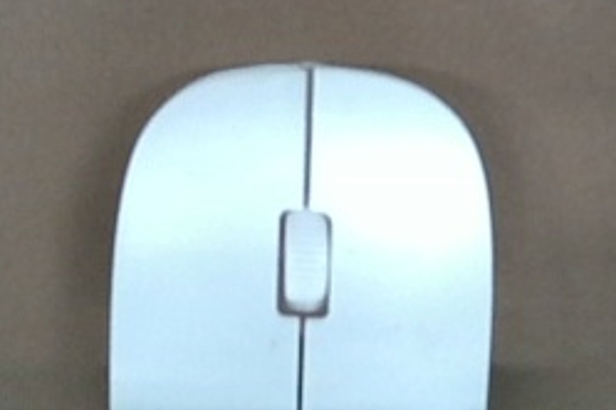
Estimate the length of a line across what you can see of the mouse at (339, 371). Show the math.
True size ≈ 5.6 cm
Edges: (110, 371), (488, 371)
Size in the image = 488 − 110 = 378 px
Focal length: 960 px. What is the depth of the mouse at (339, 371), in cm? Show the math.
Depth = focal length × true size ÷ size in the image = 960 × 5.6 ÷ 378 = 14.2 cm
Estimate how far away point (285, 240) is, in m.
0.14
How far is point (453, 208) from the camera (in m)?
0.14
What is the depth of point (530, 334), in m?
0.16
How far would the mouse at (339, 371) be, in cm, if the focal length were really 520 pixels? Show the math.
Depth = focal length × true size ÷ size in the image = 520 × 5.6 ÷ 378 = 7.7 cm
